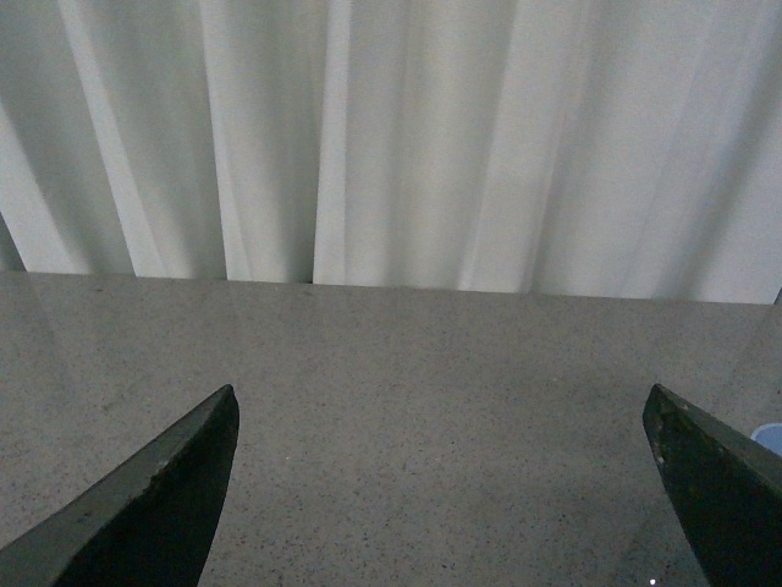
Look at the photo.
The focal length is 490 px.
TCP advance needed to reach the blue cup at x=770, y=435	174 mm
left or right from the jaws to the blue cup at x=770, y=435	right
